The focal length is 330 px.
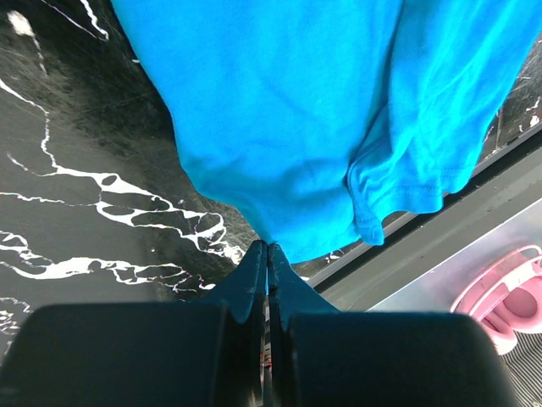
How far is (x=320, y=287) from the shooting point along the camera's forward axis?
0.32 m

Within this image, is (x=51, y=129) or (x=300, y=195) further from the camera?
(x=300, y=195)

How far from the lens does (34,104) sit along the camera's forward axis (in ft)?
0.38

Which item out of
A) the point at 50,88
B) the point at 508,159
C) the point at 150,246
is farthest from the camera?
the point at 508,159

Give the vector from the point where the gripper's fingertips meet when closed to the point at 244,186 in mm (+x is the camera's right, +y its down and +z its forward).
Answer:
(-12, -29, 11)

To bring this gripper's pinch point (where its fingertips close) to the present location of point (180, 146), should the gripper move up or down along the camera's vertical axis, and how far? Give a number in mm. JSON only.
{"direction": "up", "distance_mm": 45}

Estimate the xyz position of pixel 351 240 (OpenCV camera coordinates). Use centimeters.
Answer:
(5.2, 2.2, 21.8)

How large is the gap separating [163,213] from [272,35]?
103 millimetres

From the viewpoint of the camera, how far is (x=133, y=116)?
13.3 centimetres

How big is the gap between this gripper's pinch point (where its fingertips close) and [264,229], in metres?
0.02

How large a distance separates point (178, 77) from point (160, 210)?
77 mm

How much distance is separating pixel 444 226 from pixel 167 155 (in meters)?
0.29

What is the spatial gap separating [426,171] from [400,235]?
12.5cm

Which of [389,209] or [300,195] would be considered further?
[389,209]

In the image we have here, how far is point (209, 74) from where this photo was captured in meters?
0.12

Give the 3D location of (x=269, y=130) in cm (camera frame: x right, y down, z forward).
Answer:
(-0.1, -3.6, 15.4)

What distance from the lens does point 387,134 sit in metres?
0.17

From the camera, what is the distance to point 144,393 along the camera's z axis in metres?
0.03

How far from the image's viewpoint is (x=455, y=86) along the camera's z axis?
0.574ft

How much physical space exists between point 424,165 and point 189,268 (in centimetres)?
16.3

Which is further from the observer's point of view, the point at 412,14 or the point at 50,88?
the point at 412,14

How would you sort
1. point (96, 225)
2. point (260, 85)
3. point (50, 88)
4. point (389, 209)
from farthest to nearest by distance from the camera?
point (389, 209), point (96, 225), point (260, 85), point (50, 88)

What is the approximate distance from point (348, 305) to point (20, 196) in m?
0.33

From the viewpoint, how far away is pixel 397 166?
7.70 inches

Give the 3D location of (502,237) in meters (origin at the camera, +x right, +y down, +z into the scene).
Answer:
(0.308, 0.042, 0.436)

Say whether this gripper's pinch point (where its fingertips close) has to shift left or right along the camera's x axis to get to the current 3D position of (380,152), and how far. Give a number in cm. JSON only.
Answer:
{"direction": "right", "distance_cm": 6.1}

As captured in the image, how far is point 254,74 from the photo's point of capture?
0.436ft
